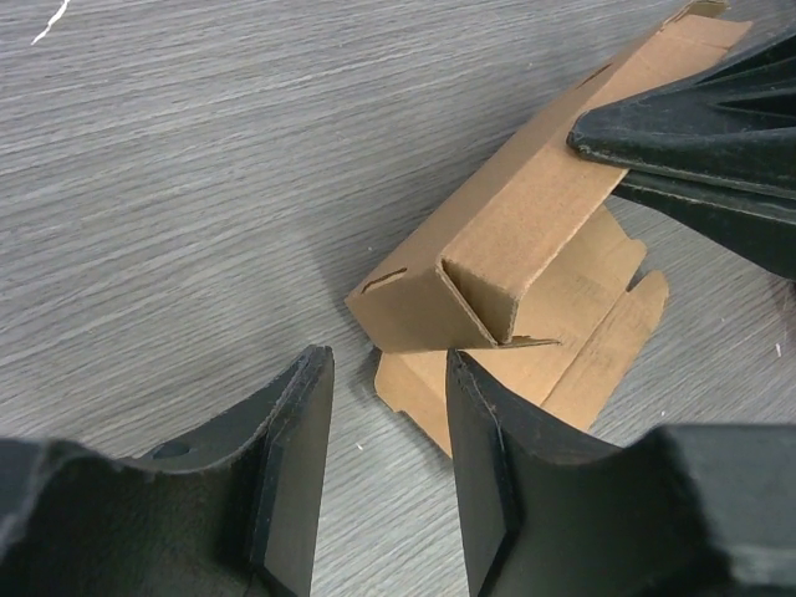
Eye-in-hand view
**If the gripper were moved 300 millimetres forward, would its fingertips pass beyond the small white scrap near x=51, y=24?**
Yes.

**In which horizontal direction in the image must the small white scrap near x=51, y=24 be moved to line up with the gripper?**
right

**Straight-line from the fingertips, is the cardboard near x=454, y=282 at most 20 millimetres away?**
No.

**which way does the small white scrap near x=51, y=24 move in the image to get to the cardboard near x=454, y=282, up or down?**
down

